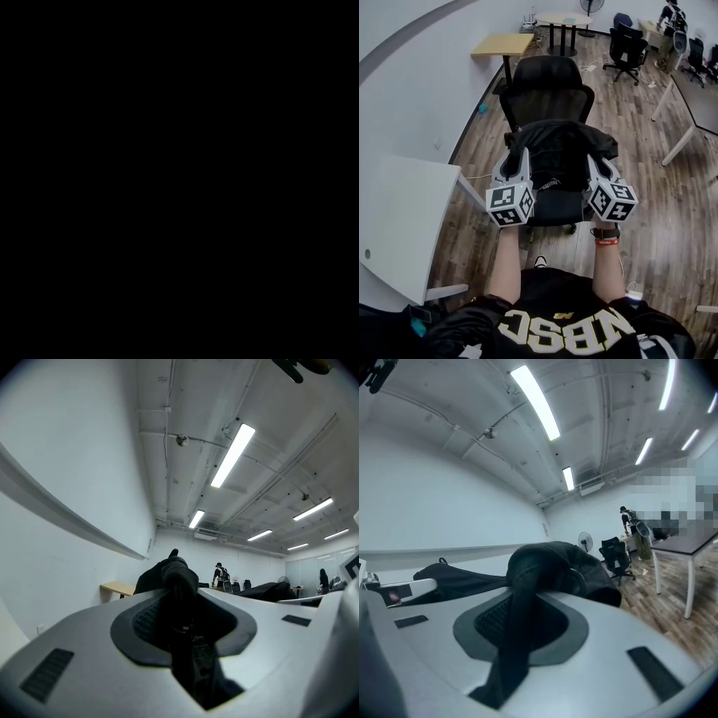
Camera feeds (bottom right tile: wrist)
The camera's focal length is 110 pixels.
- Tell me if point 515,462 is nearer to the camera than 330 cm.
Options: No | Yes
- Yes
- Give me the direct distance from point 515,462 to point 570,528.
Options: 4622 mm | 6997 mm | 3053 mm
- 3053 mm
